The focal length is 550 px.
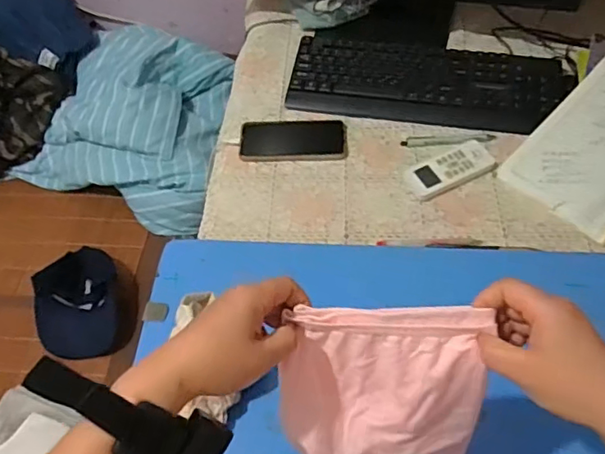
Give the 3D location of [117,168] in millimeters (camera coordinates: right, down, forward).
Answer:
(-395, -125, 1176)

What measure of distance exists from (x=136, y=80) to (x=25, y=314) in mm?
538

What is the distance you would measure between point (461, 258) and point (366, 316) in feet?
1.207

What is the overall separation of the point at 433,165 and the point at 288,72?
318mm

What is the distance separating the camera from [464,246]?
74.7 cm

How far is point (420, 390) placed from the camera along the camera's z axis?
419 millimetres

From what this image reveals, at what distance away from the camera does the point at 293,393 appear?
431 millimetres

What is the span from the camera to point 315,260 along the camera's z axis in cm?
76.4

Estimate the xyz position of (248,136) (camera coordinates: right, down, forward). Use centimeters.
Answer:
(-8.5, -14.3, 87.1)

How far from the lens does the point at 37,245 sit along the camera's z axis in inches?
47.06

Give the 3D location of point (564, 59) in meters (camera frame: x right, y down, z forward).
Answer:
(0.437, -0.280, 0.919)

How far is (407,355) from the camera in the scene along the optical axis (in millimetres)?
410

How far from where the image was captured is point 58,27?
4.137ft

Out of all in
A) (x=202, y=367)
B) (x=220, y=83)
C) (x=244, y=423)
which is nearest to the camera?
(x=202, y=367)

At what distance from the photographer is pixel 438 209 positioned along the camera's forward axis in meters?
0.784

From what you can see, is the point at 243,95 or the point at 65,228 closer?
the point at 243,95

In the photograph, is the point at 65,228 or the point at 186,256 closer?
the point at 186,256

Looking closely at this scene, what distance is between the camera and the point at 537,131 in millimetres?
818

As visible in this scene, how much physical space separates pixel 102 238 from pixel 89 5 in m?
0.627

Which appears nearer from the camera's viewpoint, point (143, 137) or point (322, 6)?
point (322, 6)

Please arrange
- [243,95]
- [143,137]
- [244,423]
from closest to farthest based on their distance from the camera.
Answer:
[244,423]
[243,95]
[143,137]

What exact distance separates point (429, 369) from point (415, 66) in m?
0.626

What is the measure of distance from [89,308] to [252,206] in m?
0.483
